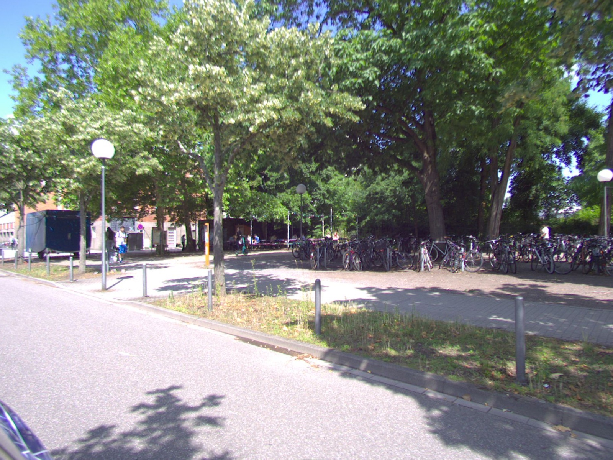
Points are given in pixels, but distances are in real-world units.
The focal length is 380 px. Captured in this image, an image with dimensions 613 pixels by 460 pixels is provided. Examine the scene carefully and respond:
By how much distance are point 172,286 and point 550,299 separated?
9260 mm

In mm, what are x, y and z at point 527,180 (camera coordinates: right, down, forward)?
(18510, -4014, 31669)

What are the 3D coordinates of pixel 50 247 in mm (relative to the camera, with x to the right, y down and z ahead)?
(-15518, 1001, 23477)

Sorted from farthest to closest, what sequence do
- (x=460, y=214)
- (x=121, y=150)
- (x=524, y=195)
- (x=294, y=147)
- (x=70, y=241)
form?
(x=524, y=195)
(x=460, y=214)
(x=70, y=241)
(x=121, y=150)
(x=294, y=147)

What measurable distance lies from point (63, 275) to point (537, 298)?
50.6 feet

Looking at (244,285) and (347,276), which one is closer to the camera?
(244,285)

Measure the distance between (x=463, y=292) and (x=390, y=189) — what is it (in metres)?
18.9

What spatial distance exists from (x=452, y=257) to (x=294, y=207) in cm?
1964

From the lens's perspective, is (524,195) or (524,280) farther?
(524,195)

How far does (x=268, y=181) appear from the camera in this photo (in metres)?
38.2

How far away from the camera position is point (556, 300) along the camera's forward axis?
7361 mm

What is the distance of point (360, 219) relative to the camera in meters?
34.5

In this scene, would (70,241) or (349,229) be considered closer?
(70,241)

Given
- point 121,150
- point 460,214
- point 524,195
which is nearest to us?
point 121,150

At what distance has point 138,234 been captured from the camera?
4158 cm

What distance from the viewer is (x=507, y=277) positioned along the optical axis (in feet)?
34.1

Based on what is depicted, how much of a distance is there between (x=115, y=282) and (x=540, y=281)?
12450mm

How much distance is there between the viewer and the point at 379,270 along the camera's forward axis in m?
13.2

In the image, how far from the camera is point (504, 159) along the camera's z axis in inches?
970

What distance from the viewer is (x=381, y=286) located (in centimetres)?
968

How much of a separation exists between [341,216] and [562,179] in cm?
1927

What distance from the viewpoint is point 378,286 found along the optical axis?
9.60 meters

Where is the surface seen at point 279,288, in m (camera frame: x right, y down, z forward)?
(-0.69, 1.45, 9.88)
